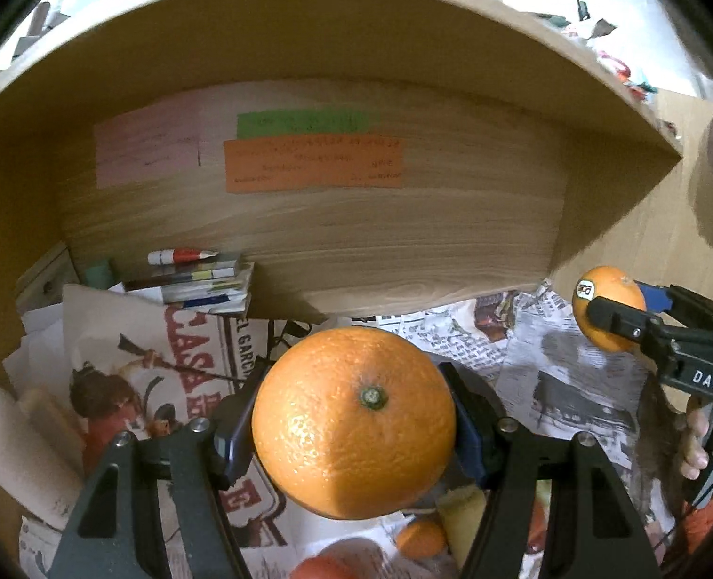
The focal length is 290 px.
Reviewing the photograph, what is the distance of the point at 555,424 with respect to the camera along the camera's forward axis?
0.817 ft

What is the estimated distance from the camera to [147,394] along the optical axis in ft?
0.707

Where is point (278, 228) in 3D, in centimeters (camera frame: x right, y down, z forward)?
(-9.0, -7.1, 32.4)

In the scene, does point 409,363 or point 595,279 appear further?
point 595,279

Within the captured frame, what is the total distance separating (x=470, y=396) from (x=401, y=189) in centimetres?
29.5

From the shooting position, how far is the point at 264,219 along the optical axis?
31.5 centimetres

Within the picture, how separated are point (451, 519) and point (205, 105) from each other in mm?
430

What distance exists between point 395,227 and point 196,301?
0.247m

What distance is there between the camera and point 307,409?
0.067 m

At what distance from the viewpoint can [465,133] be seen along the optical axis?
313 mm

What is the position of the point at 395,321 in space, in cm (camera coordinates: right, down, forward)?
(5.6, 4.5, 41.4)

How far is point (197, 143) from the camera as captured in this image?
0.251 meters

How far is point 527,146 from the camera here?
1.103 ft

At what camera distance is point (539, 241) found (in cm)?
42.4

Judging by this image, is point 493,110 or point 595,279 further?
point 493,110

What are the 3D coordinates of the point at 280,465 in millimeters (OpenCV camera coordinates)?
(-20, 46, 64)

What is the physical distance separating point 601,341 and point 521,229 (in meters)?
0.321

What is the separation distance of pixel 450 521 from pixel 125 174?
453mm

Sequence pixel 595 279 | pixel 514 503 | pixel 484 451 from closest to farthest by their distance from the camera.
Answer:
1. pixel 514 503
2. pixel 484 451
3. pixel 595 279

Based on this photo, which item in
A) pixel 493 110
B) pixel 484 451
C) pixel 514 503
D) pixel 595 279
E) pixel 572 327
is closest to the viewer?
pixel 514 503

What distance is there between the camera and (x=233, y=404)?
0.256ft

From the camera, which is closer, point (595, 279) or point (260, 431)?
point (260, 431)

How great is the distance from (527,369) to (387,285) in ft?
0.751
